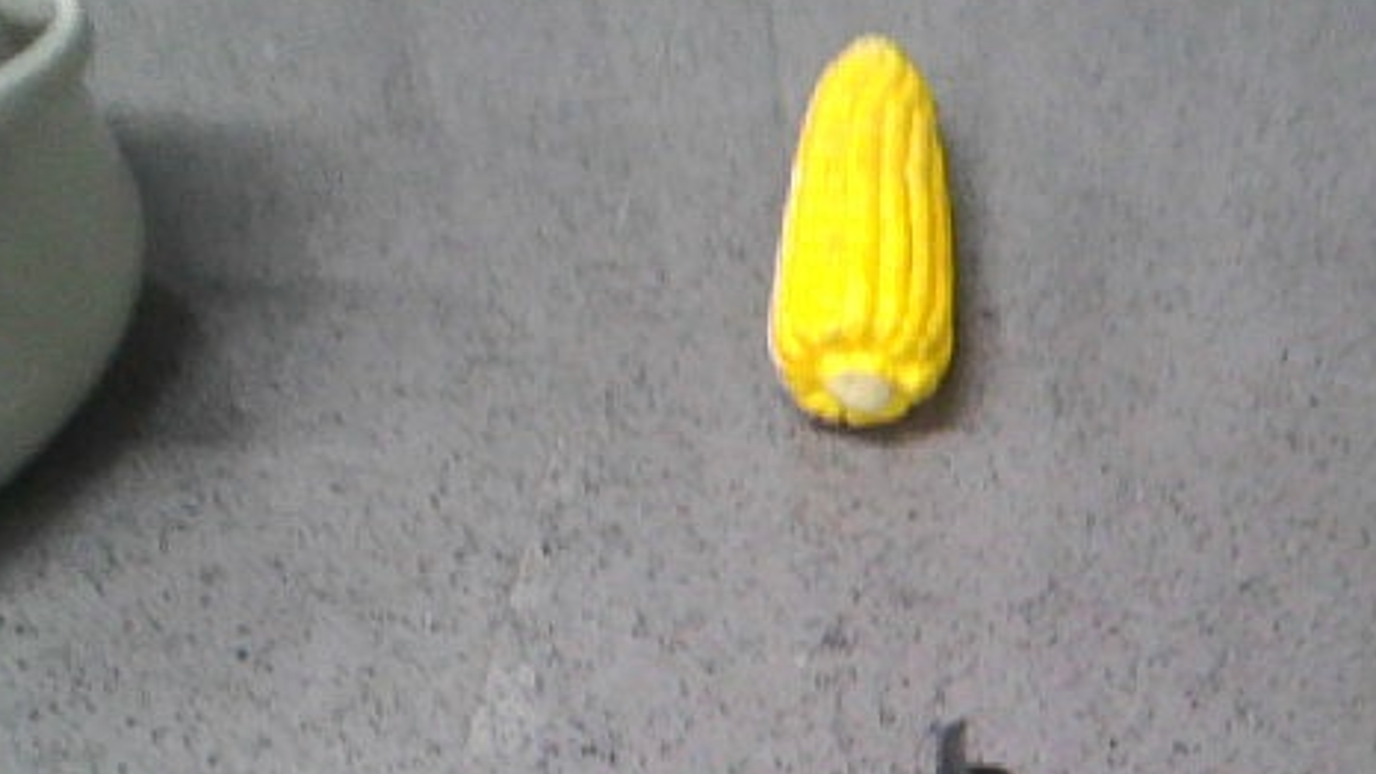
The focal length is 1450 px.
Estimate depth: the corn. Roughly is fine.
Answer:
Looks like 398 mm.
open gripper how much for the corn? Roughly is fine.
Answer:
48 mm or so.
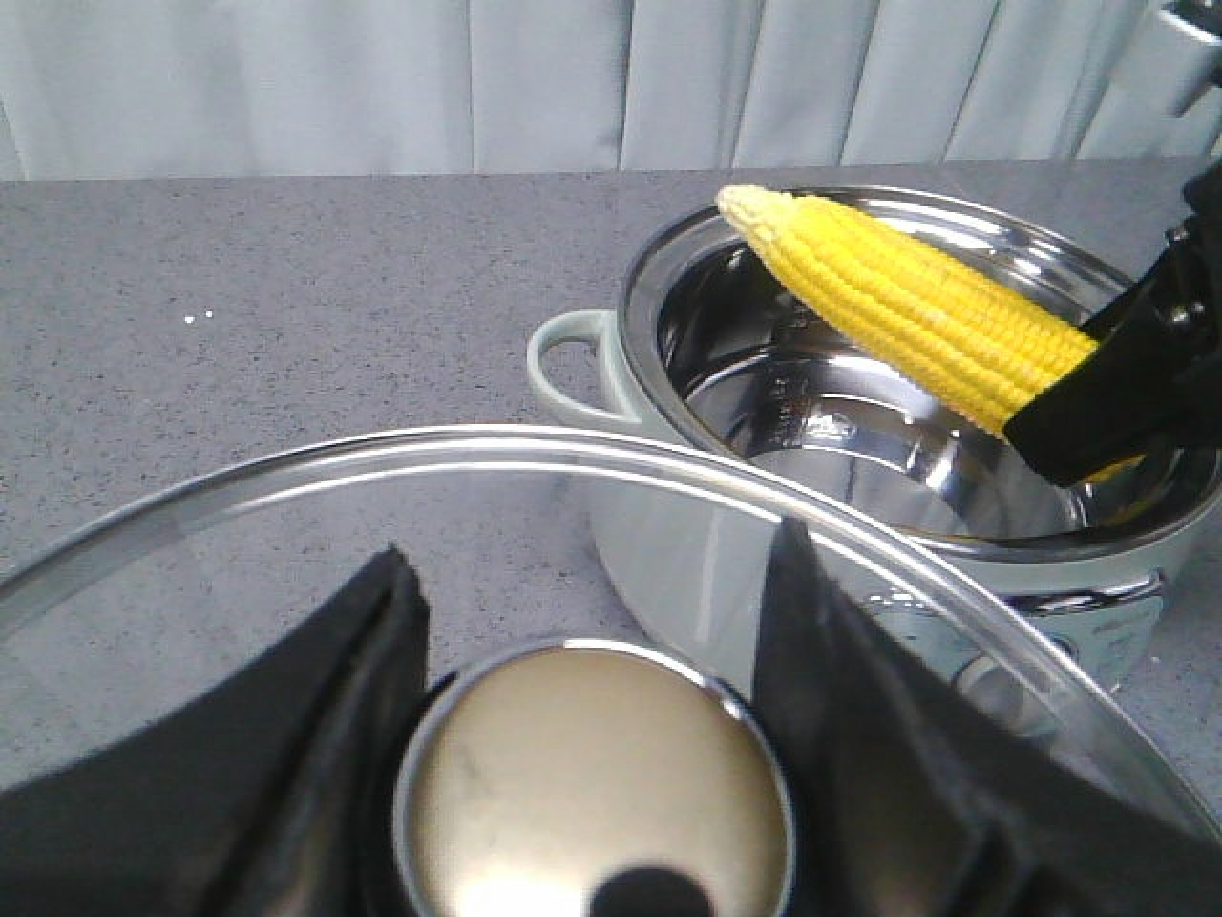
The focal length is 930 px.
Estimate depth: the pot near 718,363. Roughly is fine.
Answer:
Looks like 458 mm.
